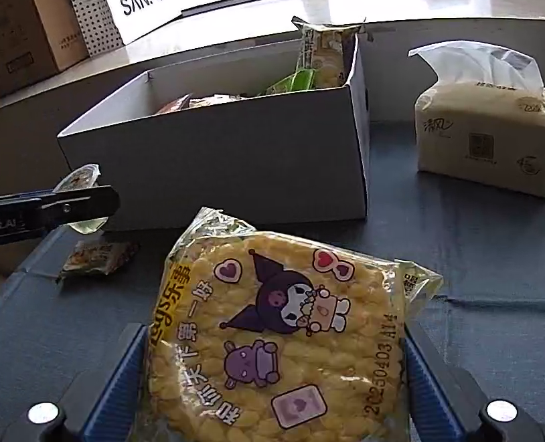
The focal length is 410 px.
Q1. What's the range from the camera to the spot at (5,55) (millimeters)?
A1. ~771 mm

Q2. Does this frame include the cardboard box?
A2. yes

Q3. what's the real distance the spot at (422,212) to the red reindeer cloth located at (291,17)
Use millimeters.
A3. I can't see the red reindeer cloth here.

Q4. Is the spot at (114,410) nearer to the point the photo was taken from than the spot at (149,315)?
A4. yes

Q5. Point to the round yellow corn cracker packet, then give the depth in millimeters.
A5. (277,395), 96 mm

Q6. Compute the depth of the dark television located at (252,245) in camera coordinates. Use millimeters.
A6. This image doesn't seem to have a dark television in it.

